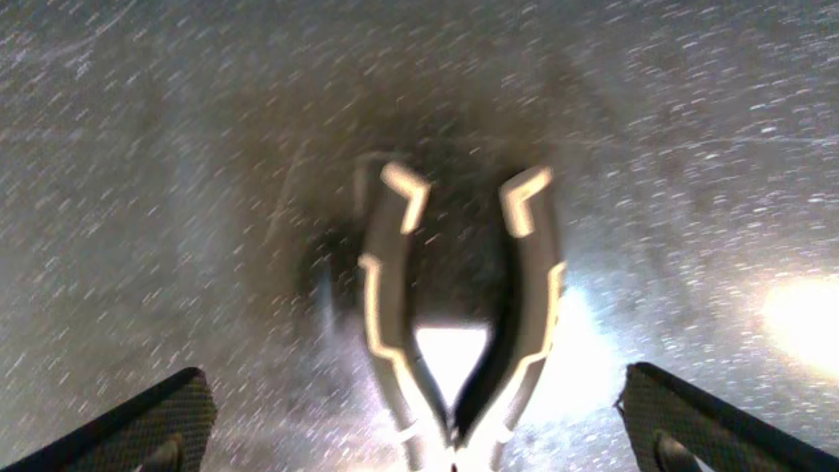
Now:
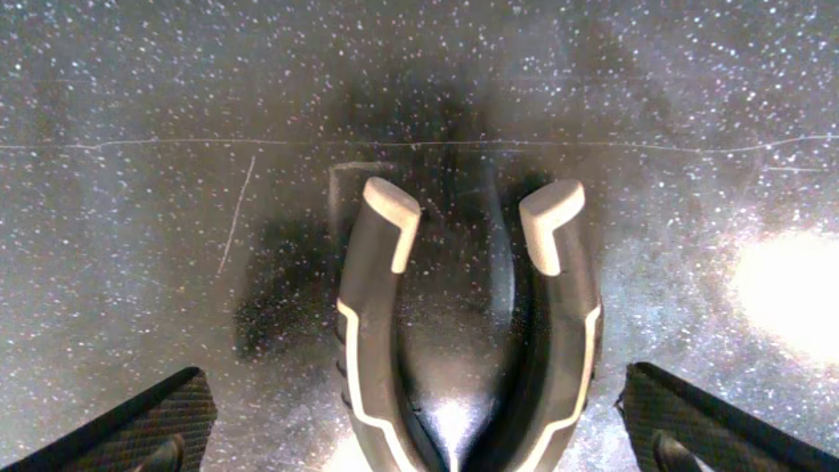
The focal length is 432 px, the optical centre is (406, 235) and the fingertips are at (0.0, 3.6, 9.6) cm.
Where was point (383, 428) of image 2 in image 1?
[393, 358]
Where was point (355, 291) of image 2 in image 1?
[375, 248]
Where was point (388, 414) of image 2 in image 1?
[398, 347]
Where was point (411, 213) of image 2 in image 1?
[418, 187]
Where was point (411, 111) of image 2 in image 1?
[420, 114]
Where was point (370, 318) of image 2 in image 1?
[386, 268]
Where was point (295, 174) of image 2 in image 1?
[330, 161]
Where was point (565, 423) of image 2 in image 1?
[537, 357]
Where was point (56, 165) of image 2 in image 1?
[150, 153]
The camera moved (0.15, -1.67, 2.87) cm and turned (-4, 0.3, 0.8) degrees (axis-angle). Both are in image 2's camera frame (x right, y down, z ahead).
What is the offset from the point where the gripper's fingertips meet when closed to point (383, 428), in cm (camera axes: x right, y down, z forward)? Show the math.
In image 1: (393, 358)
Lens distortion: small
Without the rotation = (393, 358) rotated by (4, -0.3, -0.8) degrees = (392, 326)
Parallax in y = 326 - 428 = -102 px
Pixels from centre = 326 - 235 = 91 px
Depth = (focal length × move down - pixels from centre × move ahead) / parallax = (432 × (-1.67) - 91 × 2.87) / (-102) = (-721.44 - 261.17) / (-102) = -982.61 / (-102) = 9.6 cm
Right of the camera = (x - centre x) × depth / focal length = (383 - 406) × 9.6 / 432 = -0.5 cm
Down from the camera = (y - centre y) × depth / focal length = (428 - 235) × 9.6 / 432 = 4.3 cm
From the fingertips = (right, down, depth) - fingertips = (-0.5, 4.3, 9.6) - (0.0, 3.6, 9.6) = (-0.5, 0.7, 0.0) cm
Would the fingertips close on that exact spot? yes
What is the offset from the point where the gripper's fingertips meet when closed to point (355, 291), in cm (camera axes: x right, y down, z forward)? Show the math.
In image 1: (375, 248)
Lens distortion: small
Without the rotation = (375, 248) rotated by (4, -0.3, -0.8) degrees = (373, 218)
Parallax in y = 218 - 291 = -73 px
Pixels from centre = 218 - 235 = -17 px
Depth = (focal length × move down - pixels from centre × move ahead) / parallax = (432 × (-1.67) - (-17) × 2.87) / (-73) = (-721.44 - (-48.79)) / (-73) = -672.65 / (-73) = 9.2 cm
Right of the camera = (x - centre x) × depth / focal length = (355 - 406) × 9.2 / 432 = -1.1 cm
Down from the camera = (y - centre y) × depth / focal length = (291 - 235) × 9.2 / 432 = 1.2 cm
From the fingertips = (right, down, depth) - fingertips = (-1.1, 1.2, 9.2) - (0.0, 3.6, 9.6) = (-1.1, -2.4, -0.4) cm
Would the fingertips close on that exact spot? no
